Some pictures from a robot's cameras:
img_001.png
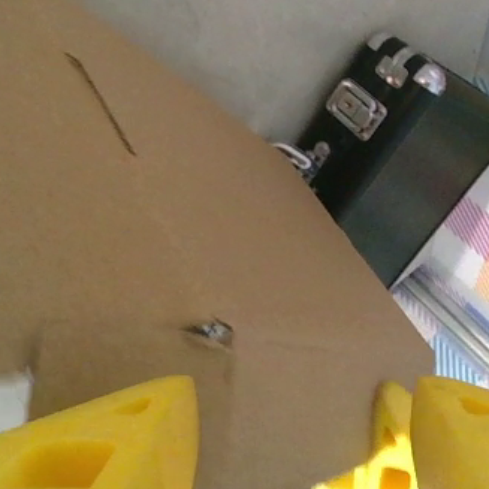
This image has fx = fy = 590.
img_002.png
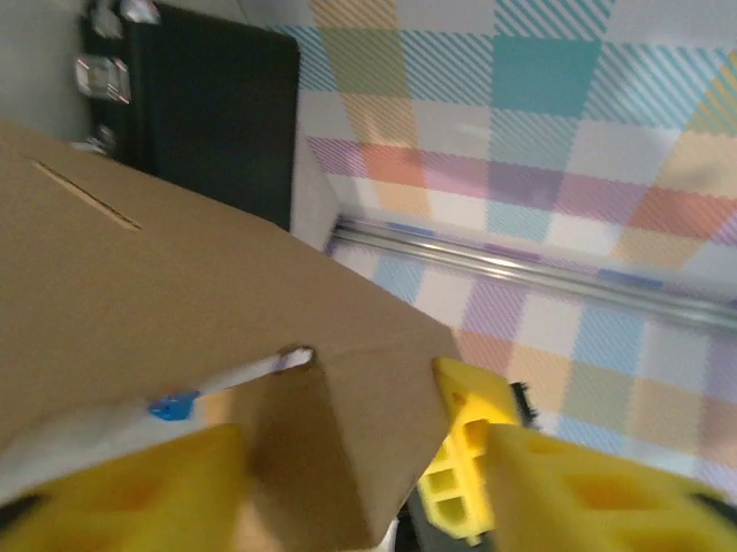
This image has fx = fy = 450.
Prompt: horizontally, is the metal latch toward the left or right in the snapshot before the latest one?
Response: right

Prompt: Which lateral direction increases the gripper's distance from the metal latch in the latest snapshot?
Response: right

